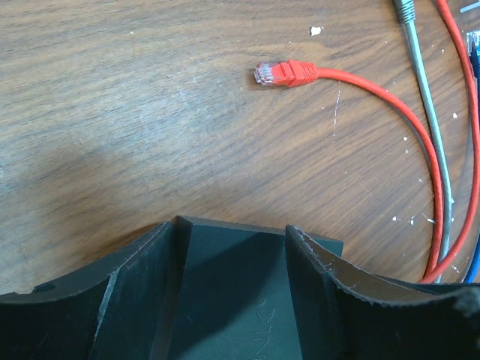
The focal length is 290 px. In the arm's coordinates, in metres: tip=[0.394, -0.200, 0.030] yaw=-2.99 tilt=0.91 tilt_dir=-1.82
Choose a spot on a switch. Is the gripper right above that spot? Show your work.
Switch: at (232, 292)
Spot straight below the gripper: (228, 230)
Error right in the picture ≈ -0.001 m
Error up in the picture ≈ -0.029 m
Picture right, in the arm's axes = (cos(yaw), sin(yaw)) = (cos(-2.99), sin(-2.99)) = (-0.989, -0.151)
Picture up, in the arm's axes = (-sin(yaw), cos(yaw)) = (0.151, -0.989)
Move = error right × picture right + error up × picture up = -0.001 × (-0.989, -0.151) + (-0.029) × (0.151, -0.989) = (-0.003, 0.029) m
Target = tip + move = (0.394, -0.200) + (-0.003, 0.029) = (0.391, -0.171) m
Length of the move = √((-0.003)² + 0.029²) = 0.029 m
Lined up (within 0.02 m)? 0.029 ≥ 0.02, so no
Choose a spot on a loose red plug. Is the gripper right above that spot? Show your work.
Loose red plug: at (281, 73)
Spot straight below the gripper: (228, 230)
Error right in the picture ≈ 0.036 m
Error up in the picture ≈ 0.089 m
Picture right, in the arm's axes = (cos(yaw), sin(yaw)) = (cos(-2.99), sin(-2.99)) = (-0.989, -0.151)
Picture up, in the arm's axes = (-sin(yaw), cos(yaw)) = (0.151, -0.989)
Move = error right × picture right + error up × picture up = 0.036 × (-0.989, -0.151) + 0.089 × (0.151, -0.989) = (-0.022, -0.093) m
Target = tip + move = (0.394, -0.200) + (-0.022, -0.093) = (0.372, -0.293) m
Length of the move = √((-0.022)² + (-0.093)²) = 0.096 m
Lined up (within 0.02 m)? 0.096 ≥ 0.02, so no
